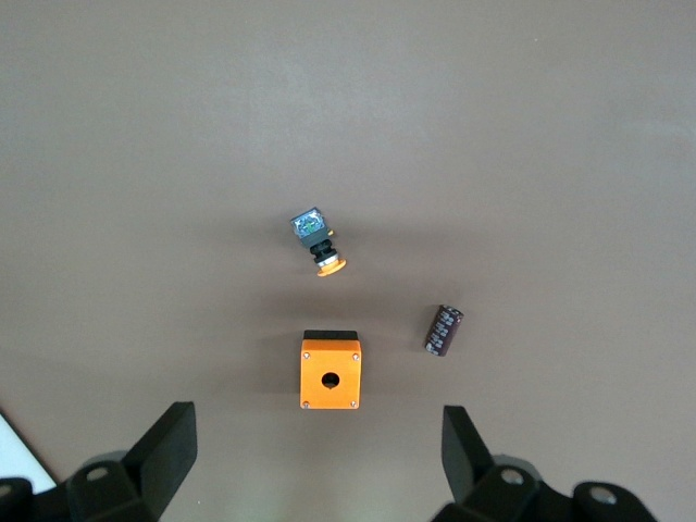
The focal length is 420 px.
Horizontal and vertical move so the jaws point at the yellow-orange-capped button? Left: 2.6 cm; up: 4.4 cm
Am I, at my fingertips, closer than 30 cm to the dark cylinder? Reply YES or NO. NO
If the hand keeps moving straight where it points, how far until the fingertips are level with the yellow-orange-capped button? 34.5 cm
